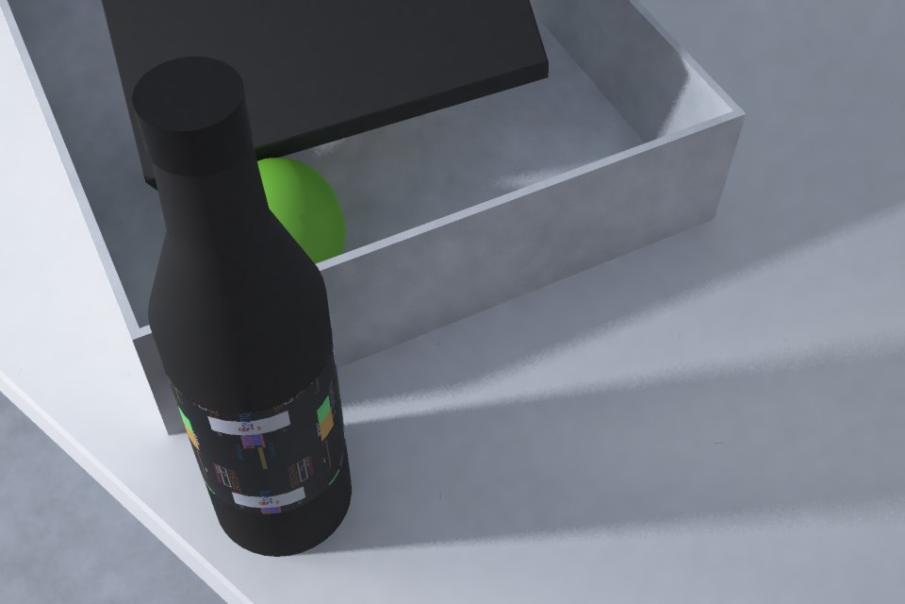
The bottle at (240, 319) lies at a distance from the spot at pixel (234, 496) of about 0.109 meters.
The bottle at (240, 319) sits 0.340 meters from the camera.
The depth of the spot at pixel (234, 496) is 0.422 meters.
